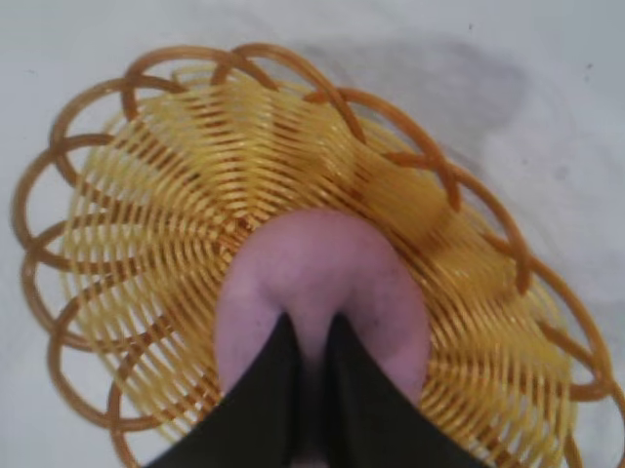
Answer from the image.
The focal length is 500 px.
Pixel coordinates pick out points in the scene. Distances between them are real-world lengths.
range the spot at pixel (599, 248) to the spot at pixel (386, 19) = 11 cm
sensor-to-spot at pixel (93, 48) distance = 19 cm
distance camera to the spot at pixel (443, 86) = 17 cm
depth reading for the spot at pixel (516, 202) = 17 cm
